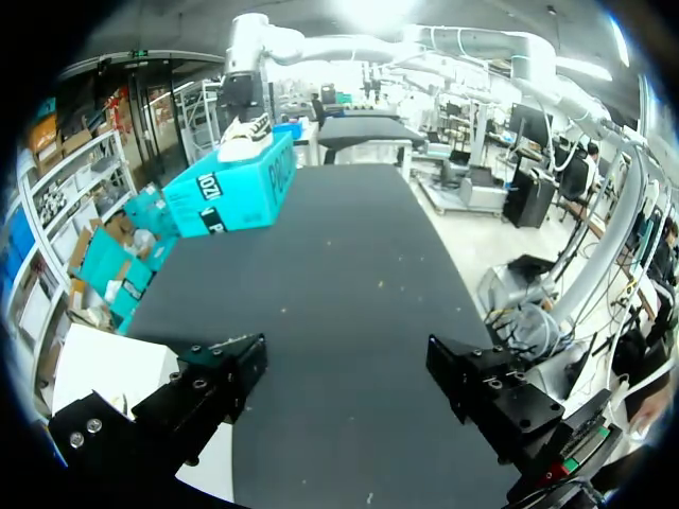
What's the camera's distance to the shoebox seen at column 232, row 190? 17.1 in
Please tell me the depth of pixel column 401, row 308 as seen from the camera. 13.1 in
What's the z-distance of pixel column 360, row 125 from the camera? 63.3 in
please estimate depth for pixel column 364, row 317 12.8 in
